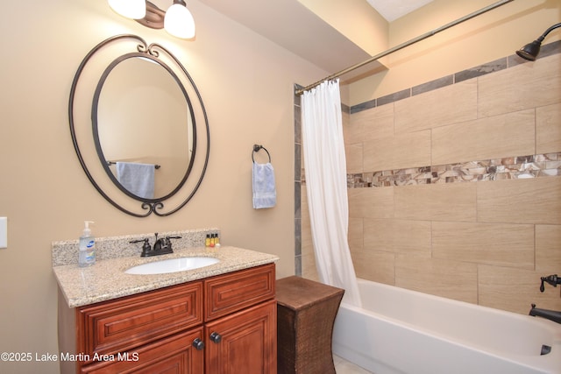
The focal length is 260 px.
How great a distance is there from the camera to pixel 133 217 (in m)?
1.41

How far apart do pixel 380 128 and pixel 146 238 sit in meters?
2.21

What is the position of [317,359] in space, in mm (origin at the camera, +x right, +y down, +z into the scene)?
(233, 1082, 1643)

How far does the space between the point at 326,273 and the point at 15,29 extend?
7.35 feet

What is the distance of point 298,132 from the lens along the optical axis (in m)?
2.30

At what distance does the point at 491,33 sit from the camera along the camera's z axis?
6.33 feet

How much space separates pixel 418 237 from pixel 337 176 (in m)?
0.97

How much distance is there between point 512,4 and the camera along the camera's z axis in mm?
1830

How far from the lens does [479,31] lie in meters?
1.98

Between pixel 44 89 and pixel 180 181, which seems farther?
pixel 180 181

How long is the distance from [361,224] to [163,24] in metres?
2.31

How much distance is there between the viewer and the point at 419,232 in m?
2.27

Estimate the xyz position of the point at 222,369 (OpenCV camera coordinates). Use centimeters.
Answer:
(-25, 77, 111)

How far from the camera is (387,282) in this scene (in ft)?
8.13

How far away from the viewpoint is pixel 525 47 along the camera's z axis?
5.42ft

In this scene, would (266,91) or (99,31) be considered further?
(266,91)

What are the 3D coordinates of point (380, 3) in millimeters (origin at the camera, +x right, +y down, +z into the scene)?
(866, -1589, 2264)

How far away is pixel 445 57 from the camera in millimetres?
2145

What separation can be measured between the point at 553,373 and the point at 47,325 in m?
2.28

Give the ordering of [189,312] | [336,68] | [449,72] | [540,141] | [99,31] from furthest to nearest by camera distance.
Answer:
[336,68] → [449,72] → [540,141] → [99,31] → [189,312]

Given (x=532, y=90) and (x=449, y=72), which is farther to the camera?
(x=449, y=72)

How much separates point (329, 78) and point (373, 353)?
6.58ft

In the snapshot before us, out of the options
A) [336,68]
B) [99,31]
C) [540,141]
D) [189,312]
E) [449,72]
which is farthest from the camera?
[336,68]
